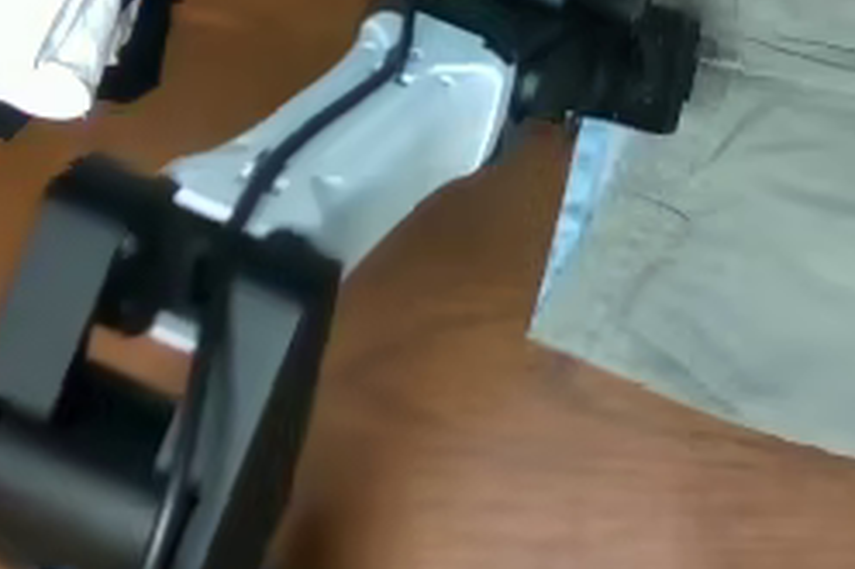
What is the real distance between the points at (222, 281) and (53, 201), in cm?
5.7
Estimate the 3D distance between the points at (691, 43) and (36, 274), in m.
0.402
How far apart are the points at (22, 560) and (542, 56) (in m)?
0.285
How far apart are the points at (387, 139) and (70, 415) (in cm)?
14.3
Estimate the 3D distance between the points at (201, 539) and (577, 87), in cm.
35.3
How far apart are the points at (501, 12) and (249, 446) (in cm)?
25.4
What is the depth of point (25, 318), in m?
0.478
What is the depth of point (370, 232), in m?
0.568
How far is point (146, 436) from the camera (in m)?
0.484
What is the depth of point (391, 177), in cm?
56.6
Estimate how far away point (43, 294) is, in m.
0.477
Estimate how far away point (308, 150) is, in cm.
53.9
